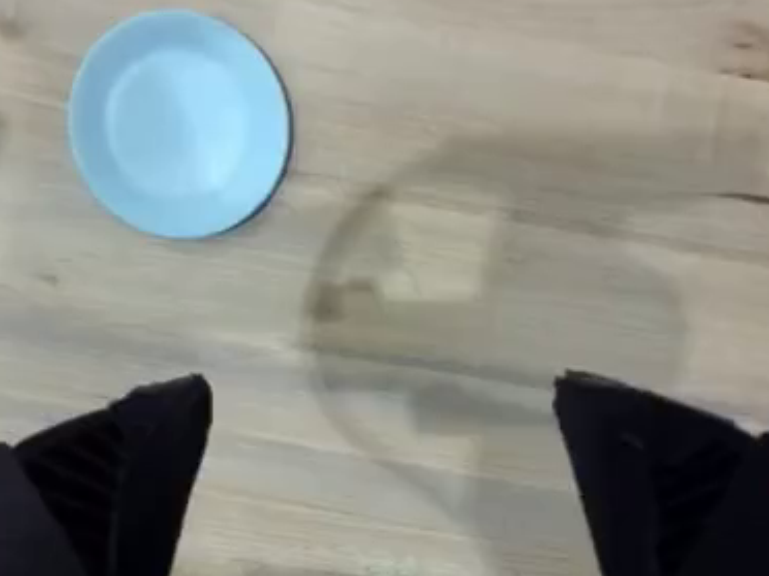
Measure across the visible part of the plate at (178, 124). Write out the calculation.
Real size ≈ 11.8 cm
Opposite edges: (67, 123), (292, 123)
Apparent size = 292 − 67 = 225 px
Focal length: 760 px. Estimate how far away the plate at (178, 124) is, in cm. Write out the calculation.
Depth = focal length × real size / apparent size = 760 × 11.8 / 225 = 39.9 cm
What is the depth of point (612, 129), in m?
0.39
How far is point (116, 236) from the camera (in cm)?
41.2
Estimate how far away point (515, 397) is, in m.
0.42
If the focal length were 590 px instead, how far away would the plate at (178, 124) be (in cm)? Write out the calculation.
Depth = focal length × real size / apparent size = 590 × 11.8 / 225 = 30.9 cm
